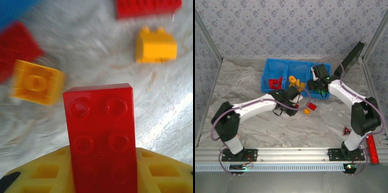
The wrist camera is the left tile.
Distance of the tabletop at <181, 109> from the lens? -> 7.0 inches
what is distance of the red lego at <100, 133> to the camera -> 2.7 inches
Now determine: point <94, 109> or point <117, 60>, which is farther from the camera? -> Point <117, 60>
Which of point <170, 177> and point <16, 44> is the camera farther from? -> Point <16, 44>
Let me know the depth of point <69, 38>. -> 6.8 inches
